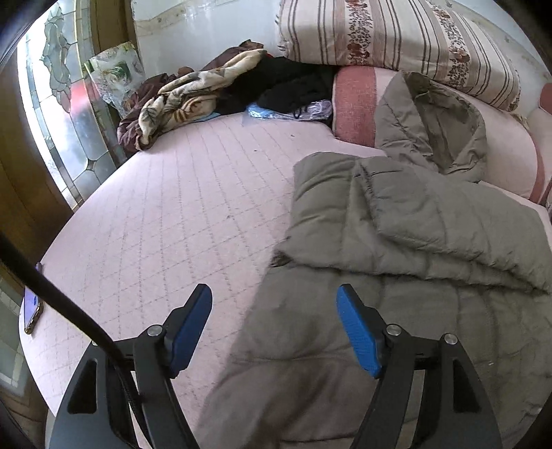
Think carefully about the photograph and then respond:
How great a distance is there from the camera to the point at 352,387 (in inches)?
4.34

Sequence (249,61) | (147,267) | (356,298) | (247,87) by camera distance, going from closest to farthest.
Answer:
(356,298) < (147,267) < (249,61) < (247,87)

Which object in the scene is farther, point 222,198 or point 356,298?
point 222,198

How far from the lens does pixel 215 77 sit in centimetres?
46.0

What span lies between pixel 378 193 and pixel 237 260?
16.3 centimetres

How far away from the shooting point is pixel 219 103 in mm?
570

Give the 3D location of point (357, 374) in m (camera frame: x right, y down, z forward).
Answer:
(0.058, 0.100, 0.116)

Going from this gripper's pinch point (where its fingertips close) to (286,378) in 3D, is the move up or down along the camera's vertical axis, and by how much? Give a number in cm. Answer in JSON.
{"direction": "down", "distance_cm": 6.1}

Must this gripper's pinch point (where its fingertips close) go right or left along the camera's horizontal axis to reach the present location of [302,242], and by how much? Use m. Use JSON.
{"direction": "right", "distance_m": 0.025}

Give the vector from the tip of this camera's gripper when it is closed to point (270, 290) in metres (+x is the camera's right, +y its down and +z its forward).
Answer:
(-0.003, 0.013, 0.037)

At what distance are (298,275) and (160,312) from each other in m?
0.147

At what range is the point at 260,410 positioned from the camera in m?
0.096

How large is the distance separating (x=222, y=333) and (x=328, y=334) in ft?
0.317

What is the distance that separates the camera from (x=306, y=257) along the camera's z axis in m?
0.180

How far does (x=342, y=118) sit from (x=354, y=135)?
5.3 cm

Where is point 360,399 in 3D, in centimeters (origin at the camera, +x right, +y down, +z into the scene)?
(5.9, 11.6, 10.3)

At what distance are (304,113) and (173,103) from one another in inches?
15.18

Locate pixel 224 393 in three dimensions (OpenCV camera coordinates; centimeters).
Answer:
(-3.2, 10.4, 10.4)

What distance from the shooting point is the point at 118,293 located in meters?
0.201

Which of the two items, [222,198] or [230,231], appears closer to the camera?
[230,231]

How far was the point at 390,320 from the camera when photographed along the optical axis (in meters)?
0.140

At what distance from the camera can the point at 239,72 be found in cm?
48.3

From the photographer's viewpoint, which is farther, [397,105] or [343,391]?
[397,105]

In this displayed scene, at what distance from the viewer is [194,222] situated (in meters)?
0.279

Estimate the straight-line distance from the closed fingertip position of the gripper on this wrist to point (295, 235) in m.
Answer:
0.073

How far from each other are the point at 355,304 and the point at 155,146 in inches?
23.90

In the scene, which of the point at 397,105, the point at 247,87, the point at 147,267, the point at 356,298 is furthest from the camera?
the point at 247,87
